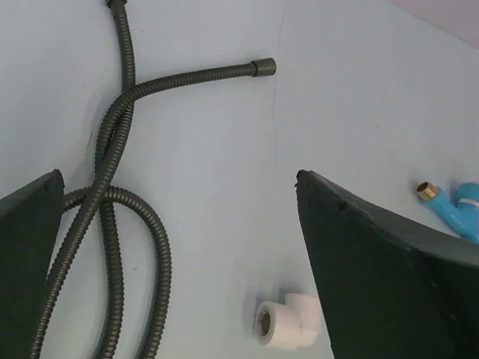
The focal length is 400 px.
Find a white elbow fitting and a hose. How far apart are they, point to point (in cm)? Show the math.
White elbow fitting: at (287, 323), depth ≈ 35.1 cm
Hose: at (125, 104), depth ≈ 37.7 cm
Gap across the image ≈ 24.7 cm
Depth gap = 37.7 - 35.1 = 2.6 cm
Distance = sqrt(gap across the image^2 + depth gap^2) = sqrt(24.7^2 + 2.6^2) = 24.8 cm
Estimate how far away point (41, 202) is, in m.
0.12
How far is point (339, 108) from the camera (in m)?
0.51
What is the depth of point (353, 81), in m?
0.53
